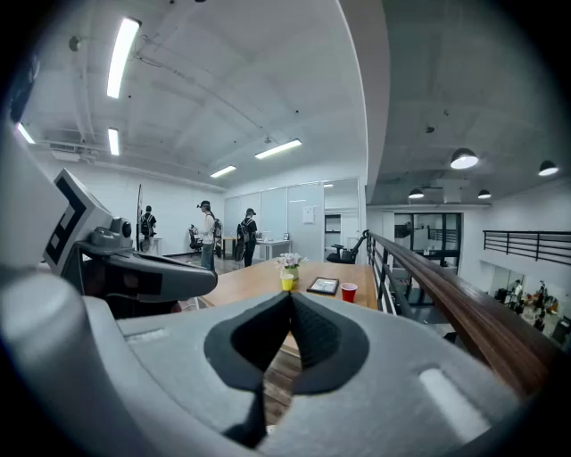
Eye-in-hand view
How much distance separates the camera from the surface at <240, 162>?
4526 mm from the camera.
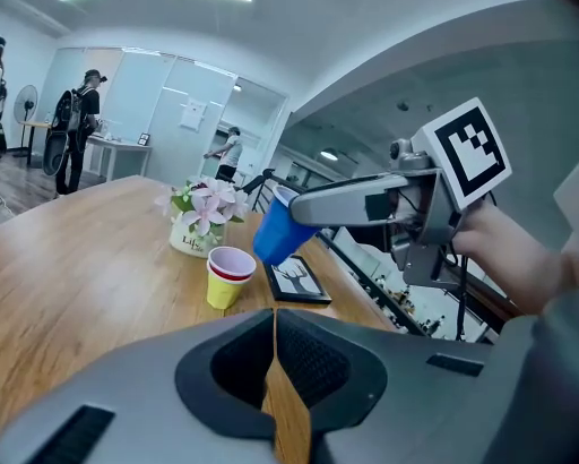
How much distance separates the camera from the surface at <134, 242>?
286 mm from the camera.
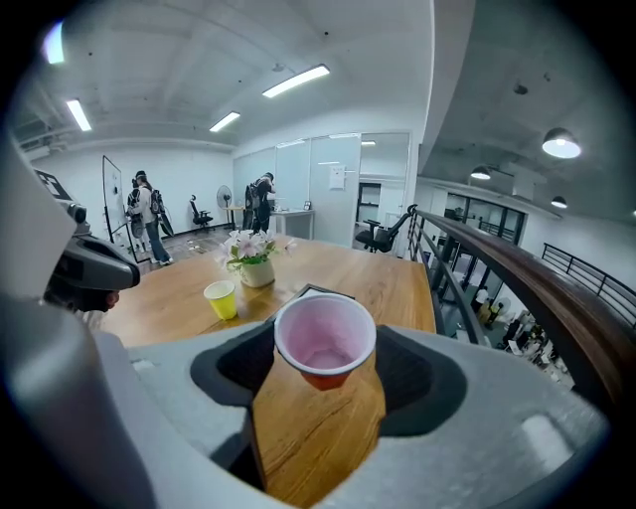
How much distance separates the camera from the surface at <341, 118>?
2491 mm from the camera.
